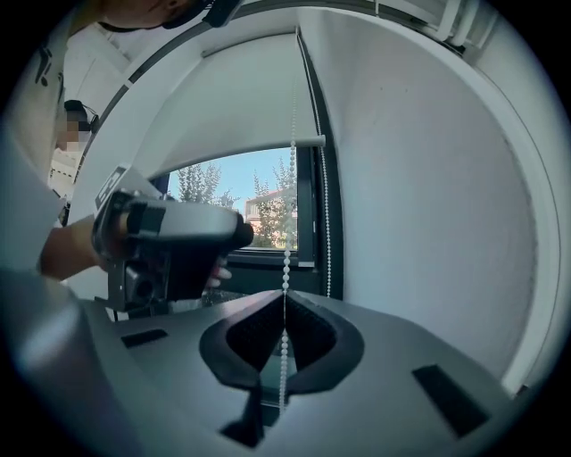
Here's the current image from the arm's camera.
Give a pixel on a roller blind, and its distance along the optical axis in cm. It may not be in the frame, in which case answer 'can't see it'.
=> x=222, y=107, 30.2 cm
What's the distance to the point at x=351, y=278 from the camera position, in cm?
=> 19.2 cm.
